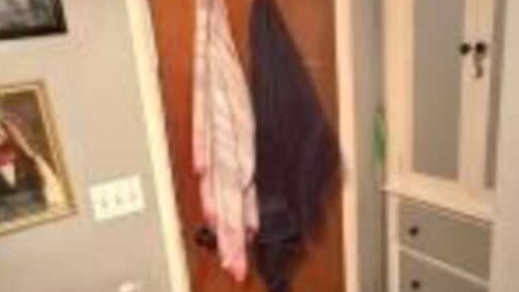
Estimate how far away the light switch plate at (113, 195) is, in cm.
133.9
